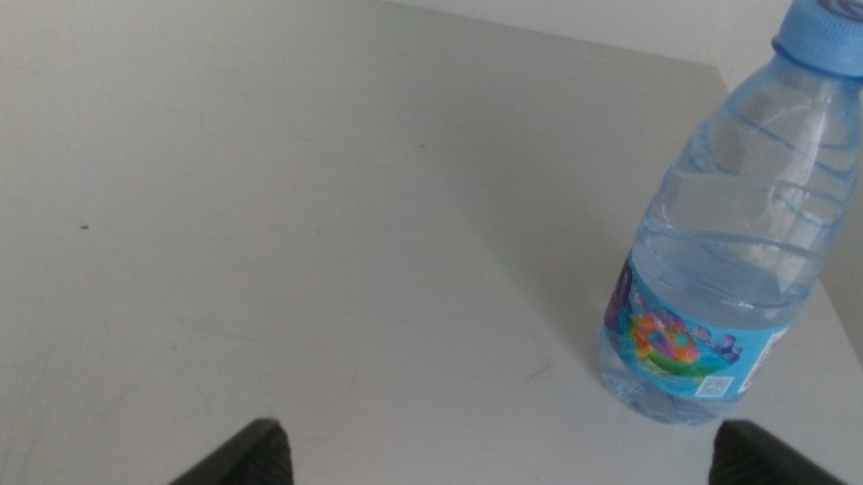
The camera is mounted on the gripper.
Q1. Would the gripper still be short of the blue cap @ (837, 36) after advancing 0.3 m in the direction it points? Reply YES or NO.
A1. NO.

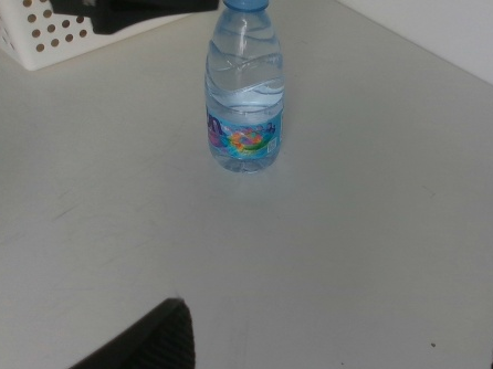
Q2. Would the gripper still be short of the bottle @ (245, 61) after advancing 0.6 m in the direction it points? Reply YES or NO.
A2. NO.

